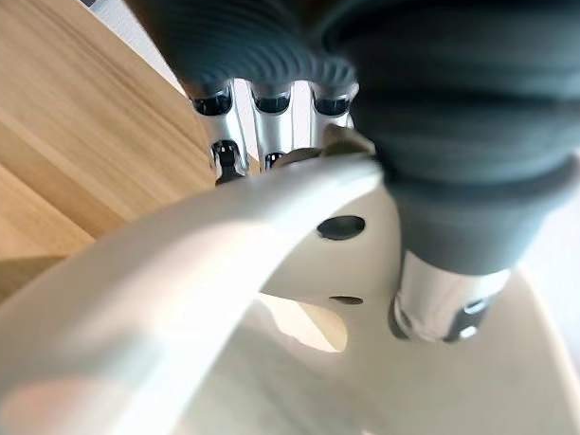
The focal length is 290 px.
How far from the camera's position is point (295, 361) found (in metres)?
0.130

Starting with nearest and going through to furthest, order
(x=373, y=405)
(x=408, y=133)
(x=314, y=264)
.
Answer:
(x=408, y=133)
(x=314, y=264)
(x=373, y=405)

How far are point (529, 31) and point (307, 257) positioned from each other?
0.068 m

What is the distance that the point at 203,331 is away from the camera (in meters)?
0.046

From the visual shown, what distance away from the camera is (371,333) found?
120 mm

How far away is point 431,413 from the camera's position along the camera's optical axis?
0.103m

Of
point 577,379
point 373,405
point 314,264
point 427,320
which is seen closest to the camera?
point 427,320

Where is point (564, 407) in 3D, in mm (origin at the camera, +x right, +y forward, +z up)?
(89, 86, -62)

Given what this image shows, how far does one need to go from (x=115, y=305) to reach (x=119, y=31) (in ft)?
0.462

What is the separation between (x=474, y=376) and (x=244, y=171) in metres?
0.121

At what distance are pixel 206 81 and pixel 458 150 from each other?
0.077m

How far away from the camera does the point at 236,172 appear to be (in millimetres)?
127

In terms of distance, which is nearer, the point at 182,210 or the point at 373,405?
the point at 182,210

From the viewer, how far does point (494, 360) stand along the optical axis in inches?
3.78

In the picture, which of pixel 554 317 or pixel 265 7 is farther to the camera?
pixel 554 317

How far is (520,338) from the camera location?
93mm

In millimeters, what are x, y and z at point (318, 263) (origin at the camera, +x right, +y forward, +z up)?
(9, 89, -15)

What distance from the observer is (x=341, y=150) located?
0.244ft

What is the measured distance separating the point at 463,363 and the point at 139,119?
14.5 cm

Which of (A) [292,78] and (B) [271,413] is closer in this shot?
(A) [292,78]

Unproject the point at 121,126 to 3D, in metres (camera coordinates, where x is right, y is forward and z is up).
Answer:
(-0.060, 0.103, 0.032)

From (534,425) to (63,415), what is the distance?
0.423 ft

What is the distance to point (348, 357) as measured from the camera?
128 mm
